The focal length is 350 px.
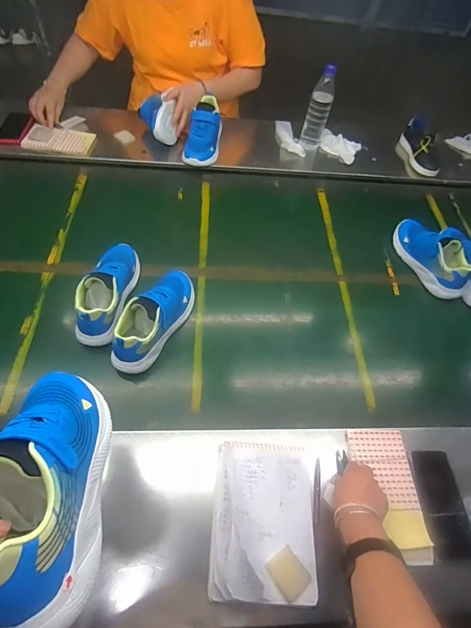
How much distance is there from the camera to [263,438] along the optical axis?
0.617 m

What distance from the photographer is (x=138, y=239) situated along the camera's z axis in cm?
98.4

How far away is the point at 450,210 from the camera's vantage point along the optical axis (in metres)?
1.065

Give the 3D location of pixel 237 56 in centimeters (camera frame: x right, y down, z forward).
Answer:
(0.6, -77.4, 106.6)

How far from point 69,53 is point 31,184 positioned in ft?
1.471

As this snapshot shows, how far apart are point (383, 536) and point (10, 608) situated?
40.0 cm

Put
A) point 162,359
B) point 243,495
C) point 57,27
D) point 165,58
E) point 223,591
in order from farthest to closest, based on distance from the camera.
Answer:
point 57,27 > point 165,58 > point 162,359 > point 243,495 > point 223,591

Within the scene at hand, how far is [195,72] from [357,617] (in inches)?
50.58

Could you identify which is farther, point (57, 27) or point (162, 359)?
point (57, 27)

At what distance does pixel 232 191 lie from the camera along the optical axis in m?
1.051

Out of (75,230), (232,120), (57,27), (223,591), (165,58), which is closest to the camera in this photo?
(223,591)

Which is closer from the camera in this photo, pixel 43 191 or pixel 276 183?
pixel 276 183

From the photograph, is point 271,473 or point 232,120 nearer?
point 271,473

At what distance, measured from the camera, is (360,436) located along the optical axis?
0.635 metres

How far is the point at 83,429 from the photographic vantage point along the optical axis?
0.361 metres

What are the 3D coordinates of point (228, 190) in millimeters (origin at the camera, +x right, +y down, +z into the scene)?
(-20, -366, 1048)

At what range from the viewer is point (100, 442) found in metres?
0.372

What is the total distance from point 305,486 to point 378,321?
0.538 meters

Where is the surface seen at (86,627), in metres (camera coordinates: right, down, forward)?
(-0.196, 0.414, 0.468)

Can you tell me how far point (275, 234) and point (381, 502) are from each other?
2.588 feet

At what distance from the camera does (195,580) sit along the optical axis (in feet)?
1.674

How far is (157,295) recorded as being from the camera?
0.709 m

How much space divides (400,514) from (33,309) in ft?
2.590
